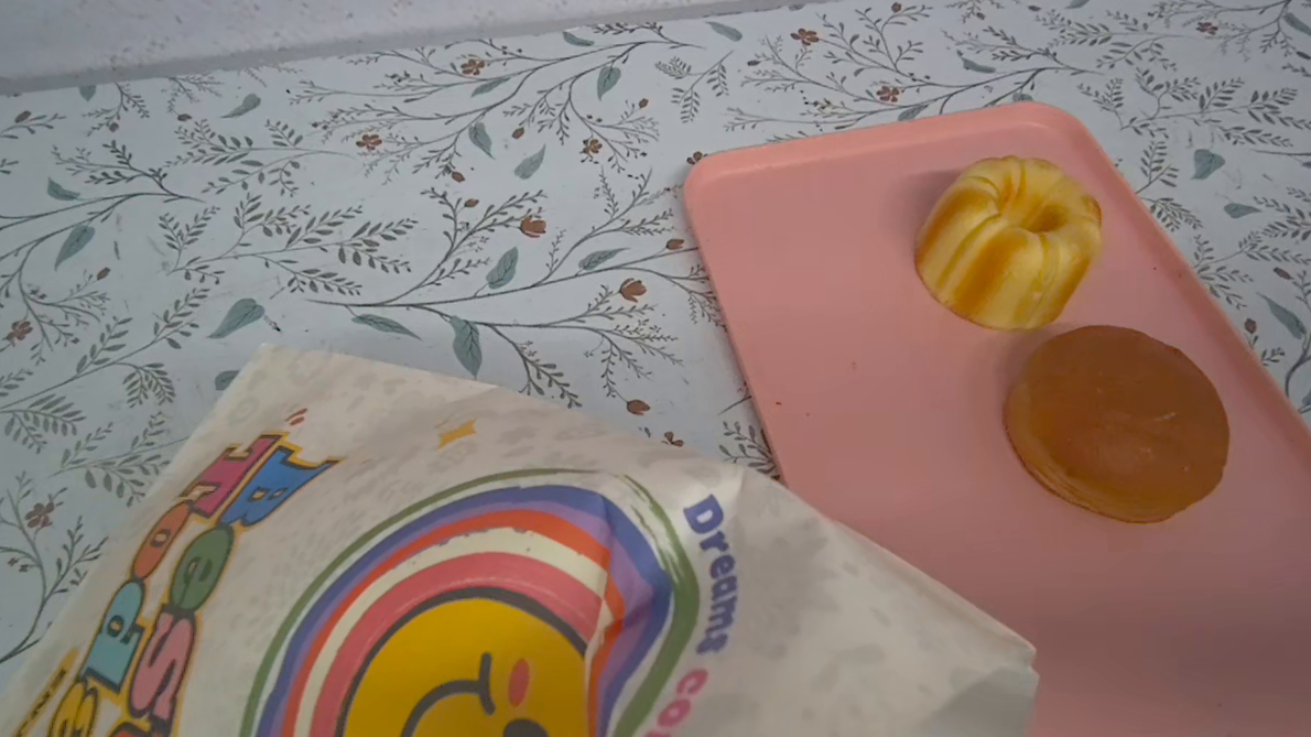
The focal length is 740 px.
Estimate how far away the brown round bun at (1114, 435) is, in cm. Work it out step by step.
Physical size ≈ 8.8 cm
Edge pixels: (1081, 506), (1160, 342)
Apparent size = √((1160 − 1081)² + (506 − 342)²) = 182 px
Distance from the camera = focal length × physical size / apparent size = 740 × 8.8 / 182 = 35.8 cm
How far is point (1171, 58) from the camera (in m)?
0.530
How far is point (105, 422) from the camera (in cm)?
38.3
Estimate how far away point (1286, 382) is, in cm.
40.7
